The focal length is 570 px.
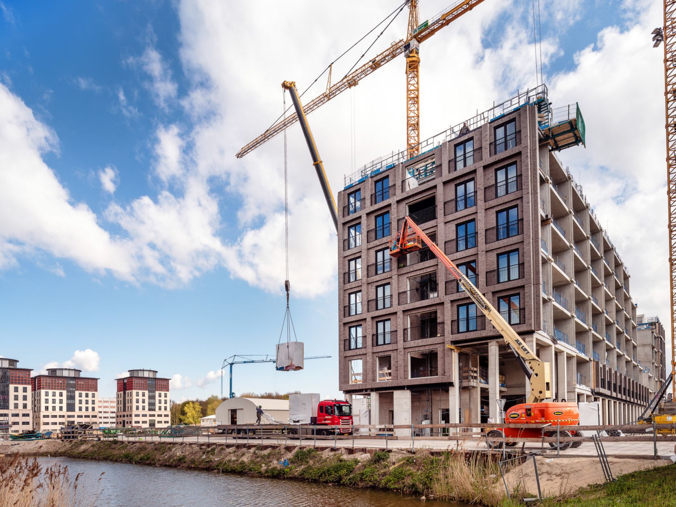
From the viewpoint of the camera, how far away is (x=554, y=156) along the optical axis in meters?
48.0

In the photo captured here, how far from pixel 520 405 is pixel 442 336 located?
62.1 ft

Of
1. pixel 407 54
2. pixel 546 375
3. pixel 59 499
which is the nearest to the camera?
pixel 59 499

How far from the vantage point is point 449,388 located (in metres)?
45.3

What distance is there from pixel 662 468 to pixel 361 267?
3980cm

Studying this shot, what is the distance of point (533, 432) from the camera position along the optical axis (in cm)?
2779

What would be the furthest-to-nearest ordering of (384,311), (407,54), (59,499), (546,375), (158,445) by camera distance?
(407,54)
(384,311)
(158,445)
(546,375)
(59,499)

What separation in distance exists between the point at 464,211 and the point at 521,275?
7427 mm

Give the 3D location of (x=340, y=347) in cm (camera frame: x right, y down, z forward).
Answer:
(29, 917, 5540)

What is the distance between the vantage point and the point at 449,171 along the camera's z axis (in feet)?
158

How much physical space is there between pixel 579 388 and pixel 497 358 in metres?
11.6

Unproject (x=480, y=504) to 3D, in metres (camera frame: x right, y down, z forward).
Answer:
(4.81, 8.49, 19.25)

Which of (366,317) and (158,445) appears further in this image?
(366,317)

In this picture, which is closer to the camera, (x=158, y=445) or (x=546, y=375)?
(x=546, y=375)

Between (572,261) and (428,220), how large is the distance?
42.6ft

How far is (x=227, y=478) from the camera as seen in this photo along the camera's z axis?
29884mm

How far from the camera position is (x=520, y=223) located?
140ft

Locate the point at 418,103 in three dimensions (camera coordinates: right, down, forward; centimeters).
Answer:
(1027, -1915, 7226)

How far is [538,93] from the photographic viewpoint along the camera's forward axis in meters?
47.2

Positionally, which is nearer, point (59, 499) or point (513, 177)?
point (59, 499)

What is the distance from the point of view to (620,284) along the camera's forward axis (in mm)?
74555

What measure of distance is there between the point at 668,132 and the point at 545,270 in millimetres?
36308

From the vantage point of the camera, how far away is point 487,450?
22.1m
